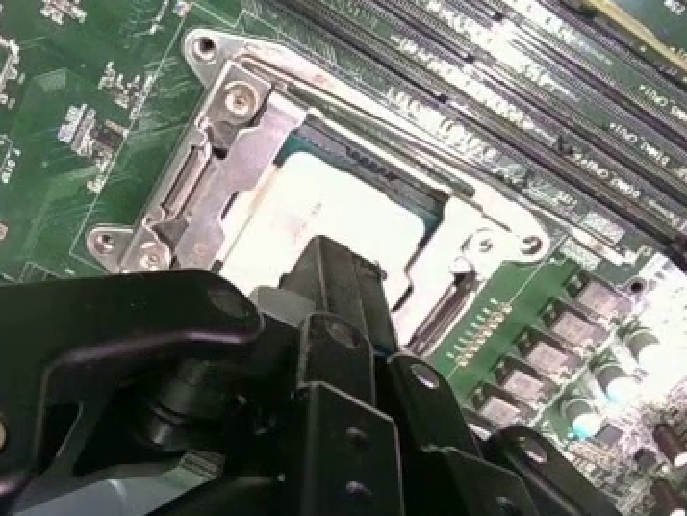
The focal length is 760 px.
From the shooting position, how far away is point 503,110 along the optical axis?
0.186m

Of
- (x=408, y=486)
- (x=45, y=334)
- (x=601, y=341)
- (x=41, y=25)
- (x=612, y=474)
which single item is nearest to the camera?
(x=45, y=334)

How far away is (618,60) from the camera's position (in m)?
0.183

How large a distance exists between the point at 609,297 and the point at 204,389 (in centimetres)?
13.2

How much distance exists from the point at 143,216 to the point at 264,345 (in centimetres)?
8.8

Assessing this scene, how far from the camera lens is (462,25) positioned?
17.8cm

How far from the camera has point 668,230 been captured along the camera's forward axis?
200 millimetres

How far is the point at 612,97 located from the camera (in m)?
0.186

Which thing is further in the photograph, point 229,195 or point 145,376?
point 229,195

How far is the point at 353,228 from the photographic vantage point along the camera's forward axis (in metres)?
0.189

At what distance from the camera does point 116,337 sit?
89mm

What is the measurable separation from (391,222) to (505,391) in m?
0.063

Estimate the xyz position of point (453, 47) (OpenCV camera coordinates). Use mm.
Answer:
(24, -47, 179)

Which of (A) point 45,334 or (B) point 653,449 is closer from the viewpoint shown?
(A) point 45,334

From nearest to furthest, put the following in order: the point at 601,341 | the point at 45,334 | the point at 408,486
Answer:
1. the point at 45,334
2. the point at 408,486
3. the point at 601,341

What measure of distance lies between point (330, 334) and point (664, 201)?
114mm

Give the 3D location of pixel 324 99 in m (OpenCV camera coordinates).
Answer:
(-0.005, -0.037, 0.181)

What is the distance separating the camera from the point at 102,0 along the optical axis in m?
0.173

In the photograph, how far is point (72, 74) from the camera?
17.9 centimetres

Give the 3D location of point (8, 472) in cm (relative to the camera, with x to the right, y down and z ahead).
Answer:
(-3.0, 1.9, 6.4)

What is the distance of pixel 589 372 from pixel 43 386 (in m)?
0.177

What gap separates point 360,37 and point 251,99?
28 mm
